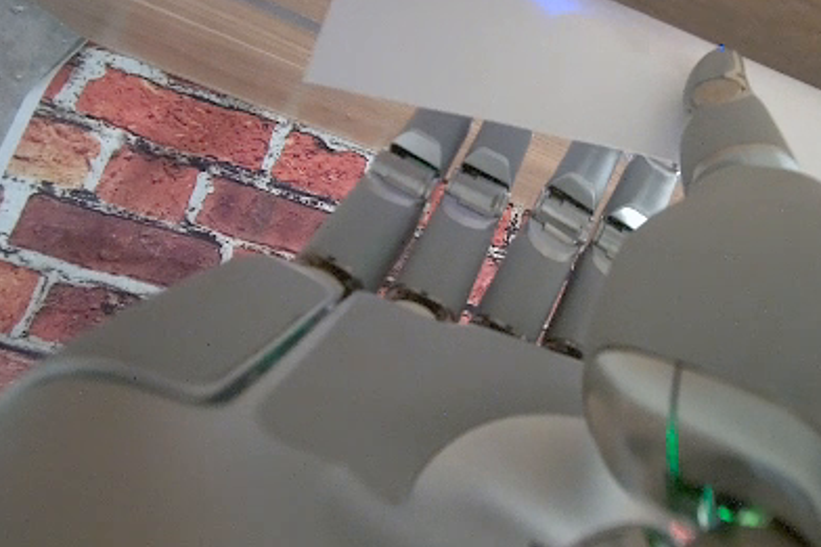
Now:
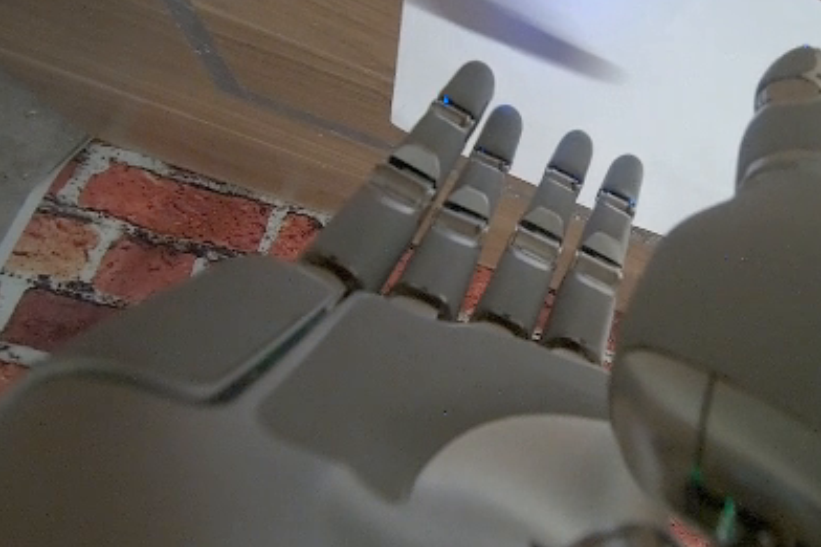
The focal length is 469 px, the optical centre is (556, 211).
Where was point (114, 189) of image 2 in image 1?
[112, 97]
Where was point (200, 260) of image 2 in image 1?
[203, 175]
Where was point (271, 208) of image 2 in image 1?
[273, 124]
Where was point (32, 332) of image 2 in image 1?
[40, 237]
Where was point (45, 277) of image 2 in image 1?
[48, 184]
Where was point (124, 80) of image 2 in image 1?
out of view
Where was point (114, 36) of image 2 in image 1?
out of view
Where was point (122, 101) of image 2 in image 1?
out of view
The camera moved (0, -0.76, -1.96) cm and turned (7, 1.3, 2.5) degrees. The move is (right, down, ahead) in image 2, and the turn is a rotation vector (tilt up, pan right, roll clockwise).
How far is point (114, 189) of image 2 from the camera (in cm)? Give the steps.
Same point in image 1: (112, 97)
Lens distortion: small, but non-square pixels can throw off triangulation
Estimated depth ~ 50.7 cm
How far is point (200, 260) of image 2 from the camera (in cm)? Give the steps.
Same point in image 1: (203, 175)
Lens distortion: small
Without the rotation = (203, 175) rotated by (-7, -1.3, -2.5) degrees = (186, 248)
Shift in x = 186 - 200 = -14 px
Pixels from centre = 186 - 556 = -370 px
Depth = (focal length * move right - pixels from centre * move ahead) / shift = (469 * 0 - (-370) * (-1.96)) / (-14) = (0 - 725.2) / (-14) = -725.2 / (-14) = 51.8 cm
